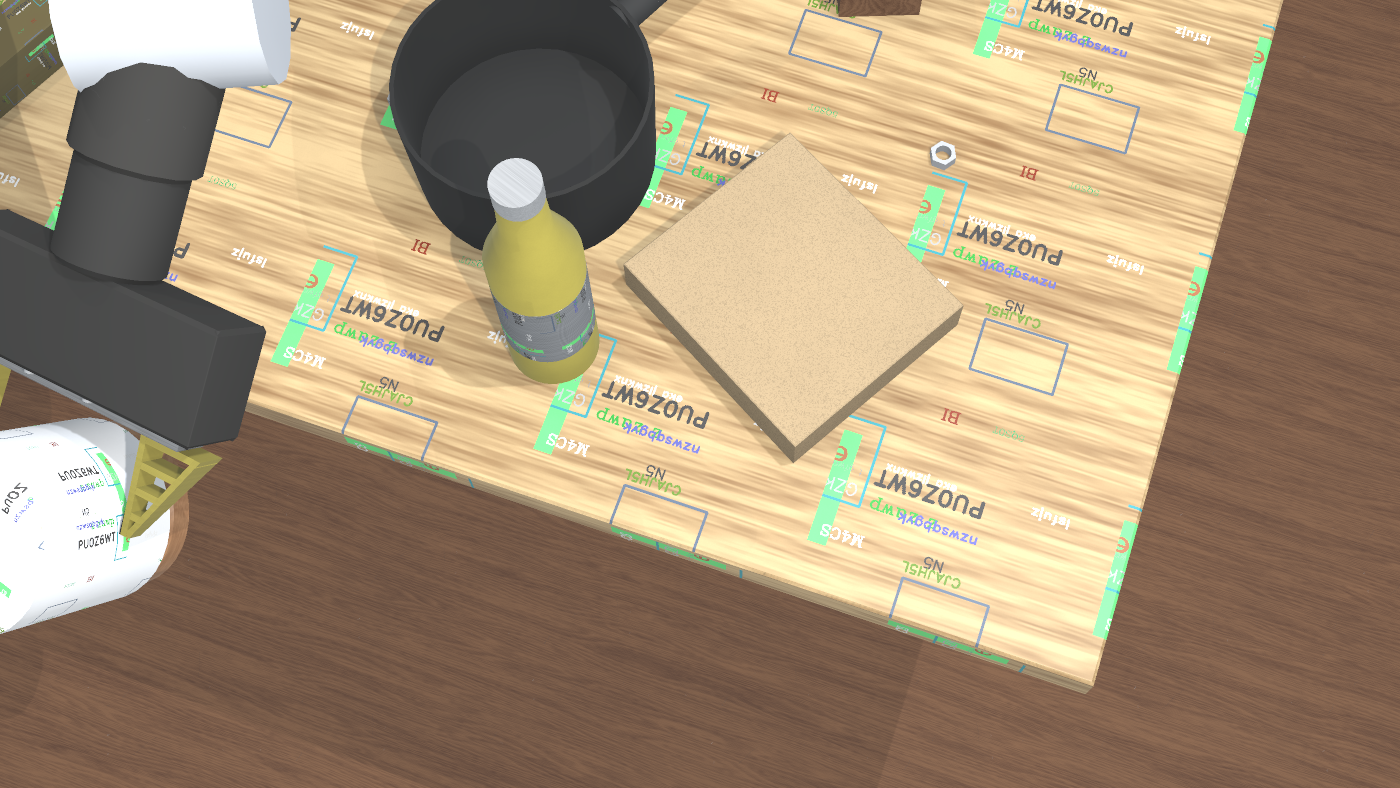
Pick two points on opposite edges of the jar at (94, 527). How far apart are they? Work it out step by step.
Real size ≈ 8.6 cm
Endpoints: (94, 418), (94, 605)
Apparent size = 605 − 418 = 187 px
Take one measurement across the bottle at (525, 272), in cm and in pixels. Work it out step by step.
Real size ≈ 5.8 cm
Endpoints: (489, 283), (584, 257)
Apparent size = √((584 − 489)² + (283 − 257)²) = 98 px
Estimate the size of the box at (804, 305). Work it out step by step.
Real size ≈ 17.1 cm
Endpoints: (705, 199), (881, 387)
Apparent size = √((881 − 705)² + (387 − 199)²) = 258 px
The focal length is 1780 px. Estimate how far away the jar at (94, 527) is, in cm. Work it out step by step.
Depth = focal length × real size ÷ apparent size = 1780 × 8.6 ÷ 187 = 81.9 cm
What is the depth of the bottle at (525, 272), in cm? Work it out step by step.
Depth = focal length × real size ÷ apparent size = 1780 × 5.8 ÷ 98 = 105.3 cm
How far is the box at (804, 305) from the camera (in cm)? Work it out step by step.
Depth = focal length × real size ÷ apparent size = 1780 × 17.1 ÷ 258 = 118.0 cm
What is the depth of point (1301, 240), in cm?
210.9
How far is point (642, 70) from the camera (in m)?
1.182
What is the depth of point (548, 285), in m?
1.032
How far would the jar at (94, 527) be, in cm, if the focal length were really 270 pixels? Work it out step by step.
Depth = focal length × real size ÷ apparent size = 270 × 8.6 ÷ 187 = 12.4 cm
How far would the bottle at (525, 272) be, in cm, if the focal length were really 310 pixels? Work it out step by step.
Depth = focal length × real size ÷ apparent size = 310 × 5.8 ÷ 98 = 18.3 cm
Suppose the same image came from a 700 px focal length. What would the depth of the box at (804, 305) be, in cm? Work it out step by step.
Depth = focal length × real size ÷ apparent size = 700 × 17.1 ÷ 258 = 46.4 cm
